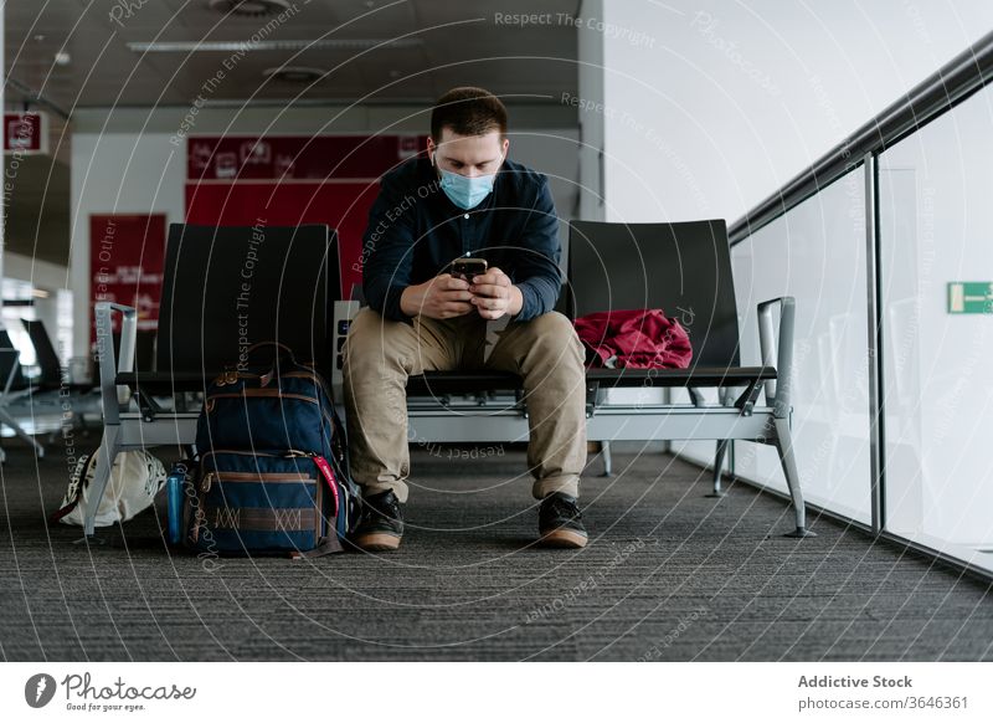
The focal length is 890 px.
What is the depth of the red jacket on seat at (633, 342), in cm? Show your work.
Endpoints: (579, 339), (690, 339)
Actual size ~ 29.6 cm
Apparent size = 690 - 579 = 111 px
Distance = focal length * actual size / apparent size = 890 * 29.6 / 111 = 237.3 cm
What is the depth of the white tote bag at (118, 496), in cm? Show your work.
Endpoints: (66, 488), (162, 488)
Actual size ~ 26.1 cm
Apparent size = 162 - 66 = 96 px
Distance = focal length * actual size / apparent size = 890 * 26.1 / 96 = 242.0 cm
